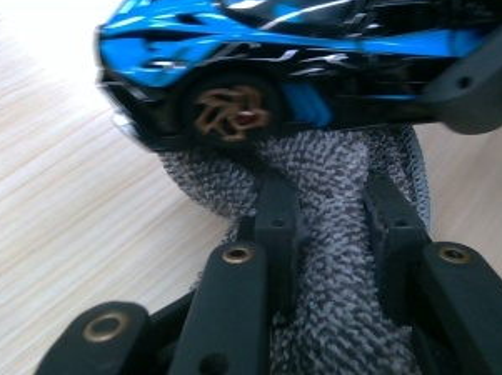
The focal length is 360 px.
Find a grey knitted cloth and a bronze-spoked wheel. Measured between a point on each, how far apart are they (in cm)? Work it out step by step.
Grey knitted cloth: at (341, 339), depth ≈ 7.2 cm
Bronze-spoked wheel: at (232, 104), depth ≈ 8.6 cm
Gap in the image plane ≈ 5.5 cm
Depth gap = 8.6 − 7.2 = 1.4 cm
Straight-line distance = √(gap in the image plane² + depth gap²) = √(5.5² + 1.4²) = 5.7 cm
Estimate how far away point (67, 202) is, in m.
0.176
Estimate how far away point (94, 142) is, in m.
0.196
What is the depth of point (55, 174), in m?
0.185
